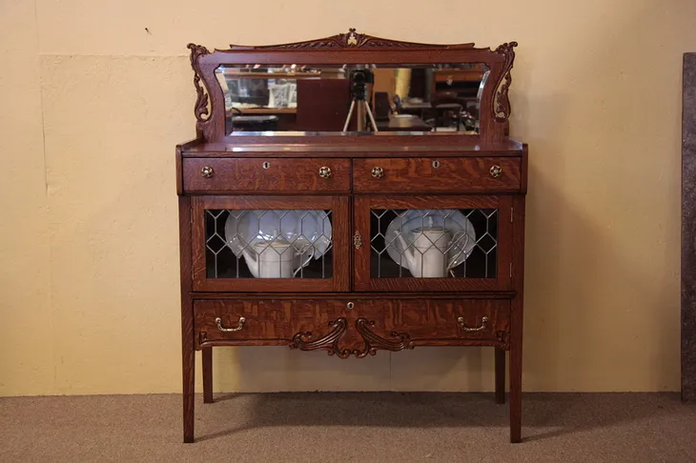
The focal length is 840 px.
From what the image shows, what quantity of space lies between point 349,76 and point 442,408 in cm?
127

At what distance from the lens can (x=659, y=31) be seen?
3074mm

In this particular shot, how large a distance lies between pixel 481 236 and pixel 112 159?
141cm

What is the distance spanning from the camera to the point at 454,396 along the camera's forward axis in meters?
3.22

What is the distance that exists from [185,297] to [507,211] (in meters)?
1.07

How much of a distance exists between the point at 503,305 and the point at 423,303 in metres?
0.26

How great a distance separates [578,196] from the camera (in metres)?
3.16

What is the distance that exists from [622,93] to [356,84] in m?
1.00

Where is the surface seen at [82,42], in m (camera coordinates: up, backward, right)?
(0.69, -3.07, -0.97)

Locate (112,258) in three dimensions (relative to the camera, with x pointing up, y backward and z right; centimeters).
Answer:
(-10, -319, -90)

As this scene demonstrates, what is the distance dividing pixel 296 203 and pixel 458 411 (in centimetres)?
103

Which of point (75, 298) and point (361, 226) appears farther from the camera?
point (75, 298)

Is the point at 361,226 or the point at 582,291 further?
the point at 582,291

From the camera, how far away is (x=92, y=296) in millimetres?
3203

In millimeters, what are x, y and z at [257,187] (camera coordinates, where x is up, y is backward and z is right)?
(140, -2635, -284)

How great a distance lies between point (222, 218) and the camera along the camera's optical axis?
268 cm

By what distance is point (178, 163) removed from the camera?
8.57 feet

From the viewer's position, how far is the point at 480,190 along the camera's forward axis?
104 inches

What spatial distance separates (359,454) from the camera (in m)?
2.72

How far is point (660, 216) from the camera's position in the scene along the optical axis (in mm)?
3178
